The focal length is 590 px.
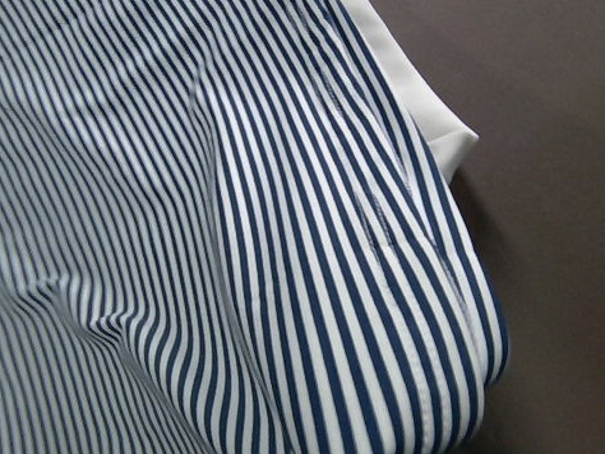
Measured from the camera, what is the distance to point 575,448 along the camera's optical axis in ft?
0.948

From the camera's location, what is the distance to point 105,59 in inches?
14.05

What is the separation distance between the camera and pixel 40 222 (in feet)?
1.176

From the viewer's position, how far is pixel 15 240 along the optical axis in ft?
1.187

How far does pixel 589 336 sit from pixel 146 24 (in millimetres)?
301

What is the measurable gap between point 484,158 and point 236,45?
0.154 metres

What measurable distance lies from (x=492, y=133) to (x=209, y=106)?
0.511ft

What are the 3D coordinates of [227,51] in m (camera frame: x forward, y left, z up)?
(0.340, 0.044, 0.103)

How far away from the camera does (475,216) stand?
314mm

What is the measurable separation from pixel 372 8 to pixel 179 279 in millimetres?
190

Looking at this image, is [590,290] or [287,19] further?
[287,19]

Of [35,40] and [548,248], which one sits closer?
[548,248]

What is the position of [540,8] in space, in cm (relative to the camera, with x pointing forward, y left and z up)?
(32.6, -13.1, 12.1)

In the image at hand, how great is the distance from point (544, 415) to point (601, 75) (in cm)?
17.7

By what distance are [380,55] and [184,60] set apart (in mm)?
115

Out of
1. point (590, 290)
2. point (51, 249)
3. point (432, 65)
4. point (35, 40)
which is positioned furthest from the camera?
point (35, 40)

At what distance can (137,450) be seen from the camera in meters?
0.312

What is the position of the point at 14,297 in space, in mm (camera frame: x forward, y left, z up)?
(353, 174, -43)

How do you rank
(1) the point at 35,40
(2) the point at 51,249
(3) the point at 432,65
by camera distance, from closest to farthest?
(3) the point at 432,65, (2) the point at 51,249, (1) the point at 35,40

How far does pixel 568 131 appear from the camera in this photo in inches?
12.31

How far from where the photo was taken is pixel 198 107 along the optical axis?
33.9 centimetres

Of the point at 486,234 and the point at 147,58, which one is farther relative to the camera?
the point at 147,58

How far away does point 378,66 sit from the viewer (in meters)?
0.340
